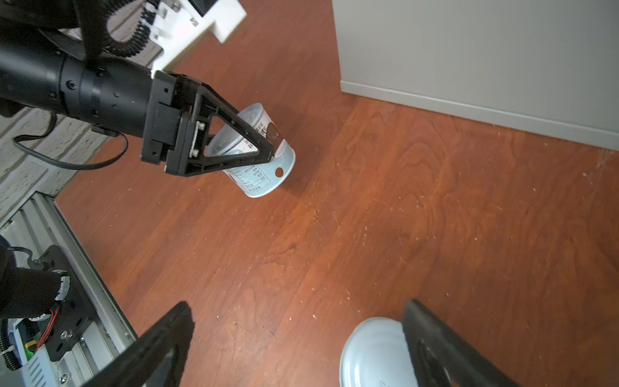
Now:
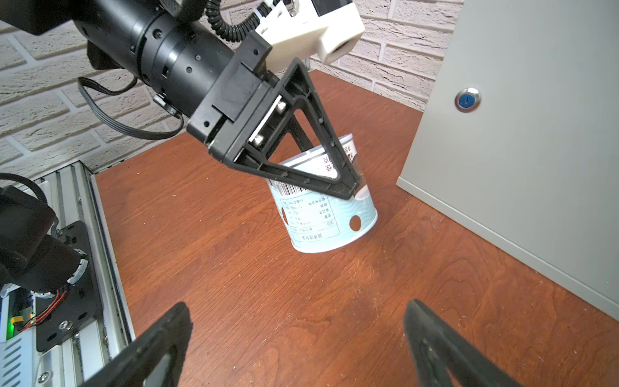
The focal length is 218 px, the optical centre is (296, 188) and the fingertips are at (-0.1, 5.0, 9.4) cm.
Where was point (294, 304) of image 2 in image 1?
[260, 245]
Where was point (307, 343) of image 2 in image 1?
[277, 274]
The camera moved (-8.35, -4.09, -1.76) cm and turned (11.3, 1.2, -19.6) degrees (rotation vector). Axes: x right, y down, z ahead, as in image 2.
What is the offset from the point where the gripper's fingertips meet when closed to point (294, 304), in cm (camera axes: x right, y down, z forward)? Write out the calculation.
Match in image 1: (260, 245)
Lens distortion: small
Corrected for the turn = (260, 245) rotated by (-11.3, -1.2, 19.6) degrees = (227, 276)
Parallax in x = 227 - 294 = -67 px
Pixels from centre = 227 - 296 = -69 px
Depth = (focal length × move right - pixels from centre × move ahead) / parallax = (218 × (-8.35) - (-69) × (-1.76)) / (-67) = (-1820.3 - 121.44) / (-67) = -1941.74 / (-67) = 29.0 cm
Right of the camera ≈ -0.2 cm
Down from the camera ≈ 14.5 cm
From the fingertips = (right, down, depth) - fingertips = (-0.2, 14.5, 29.0) - (-0.1, 5.0, 9.4) = (-0.1, 9.5, 19.6) cm
Is that point where the fingertips would close? no
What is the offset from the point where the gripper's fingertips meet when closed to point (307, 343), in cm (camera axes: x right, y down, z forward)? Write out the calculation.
Match in image 1: (277, 274)
Lens distortion: small
Corrected for the turn = (277, 274) rotated by (-11.3, -1.2, 19.6) degrees = (232, 314)
Parallax in x = 232 - 307 = -75 px
Pixels from centre = 232 - 296 = -64 px
Depth = (focal length × move right - pixels from centre × move ahead) / parallax = (218 × (-8.35) - (-64) × (-1.76)) / (-75) = (-1820.3 - 112.64) / (-75) = -1932.94 / (-75) = 25.8 cm
Right of the camera ≈ 1.3 cm
Down from the camera ≈ 17.3 cm
From the fingertips = (right, down, depth) - fingertips = (1.3, 17.3, 25.8) - (-0.1, 5.0, 9.4) = (1.4, 12.3, 16.4) cm
Is that point where the fingertips would close? no
